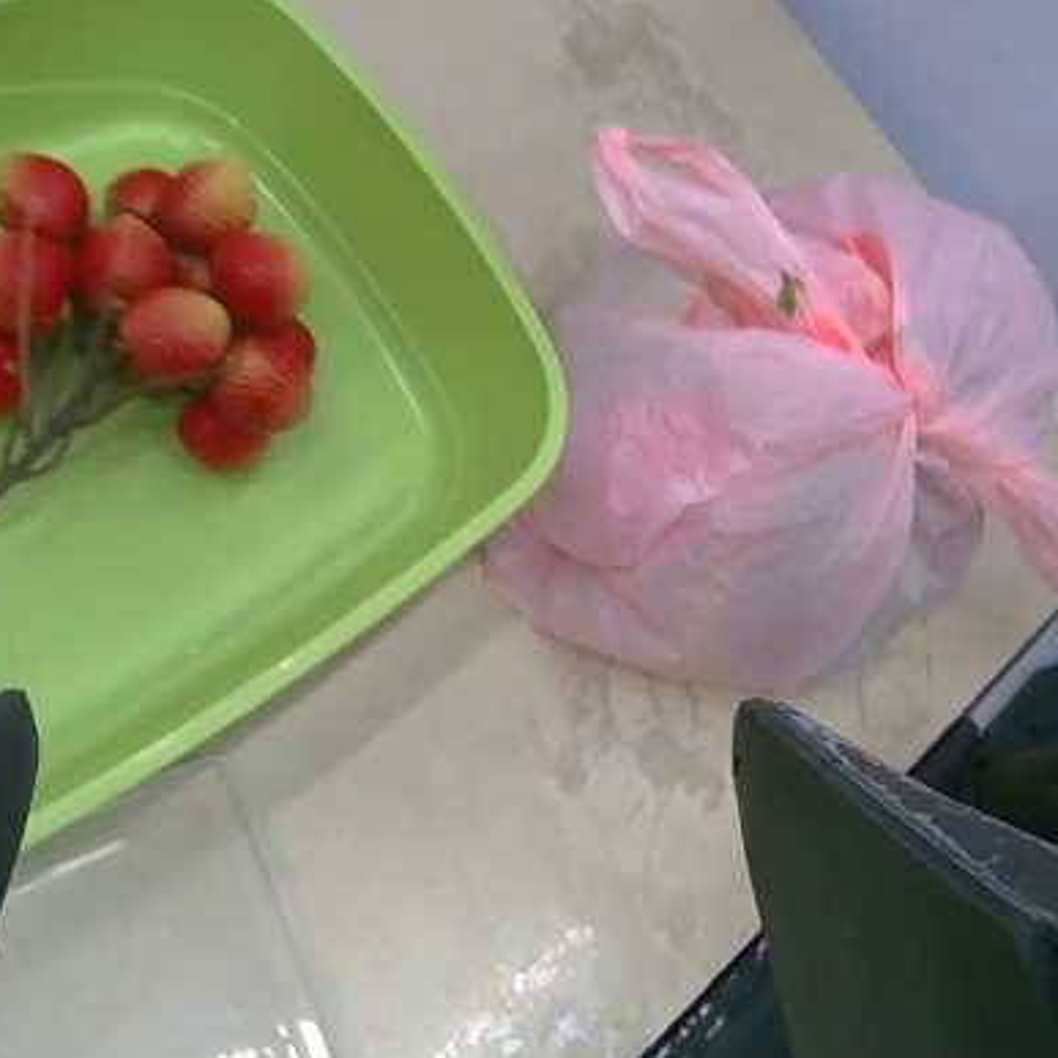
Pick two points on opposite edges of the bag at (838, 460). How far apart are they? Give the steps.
True size ≈ 23.3 cm
Endpoints: (793, 687), (895, 183)
Size in the image = √((895 - 793)² + (687 - 183)²) = 514 px
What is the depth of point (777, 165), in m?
0.691
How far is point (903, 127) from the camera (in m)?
0.751
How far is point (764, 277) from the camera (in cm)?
46.5
